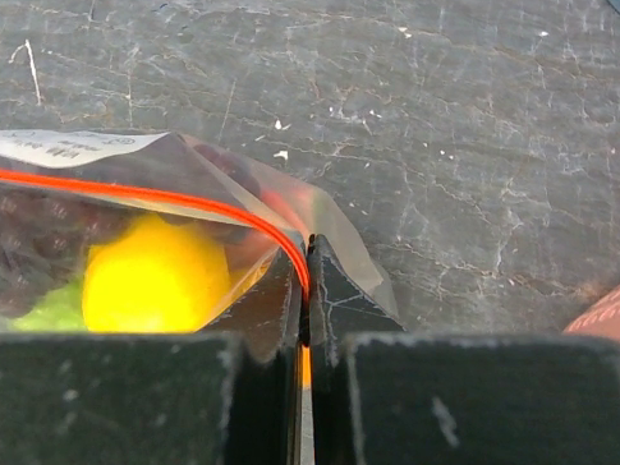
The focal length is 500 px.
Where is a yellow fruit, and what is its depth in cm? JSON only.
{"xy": [161, 279], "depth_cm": 20.7}
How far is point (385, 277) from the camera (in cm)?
33.5
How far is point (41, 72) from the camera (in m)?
0.417
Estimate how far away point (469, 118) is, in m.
0.372
